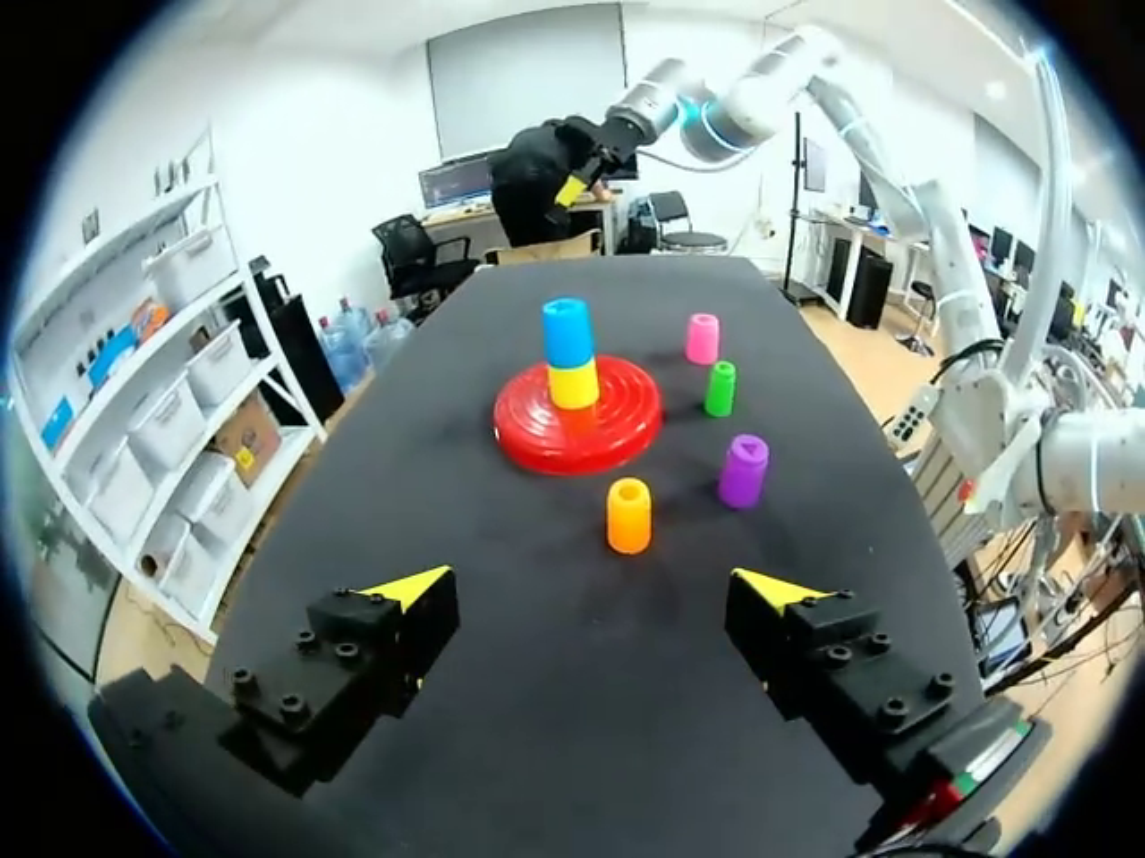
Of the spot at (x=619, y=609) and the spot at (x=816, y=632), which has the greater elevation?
The spot at (x=816, y=632) is higher.

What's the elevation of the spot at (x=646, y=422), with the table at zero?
It's 17mm up.

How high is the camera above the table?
The camera is at 245mm.

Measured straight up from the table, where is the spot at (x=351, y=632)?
Its height is 177mm.

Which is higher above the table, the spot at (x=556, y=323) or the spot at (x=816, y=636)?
It's the spot at (x=816, y=636).

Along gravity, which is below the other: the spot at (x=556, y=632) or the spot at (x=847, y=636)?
It's the spot at (x=556, y=632).

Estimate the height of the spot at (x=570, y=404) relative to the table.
It's 29mm up.

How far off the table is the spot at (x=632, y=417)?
It's 20mm up.

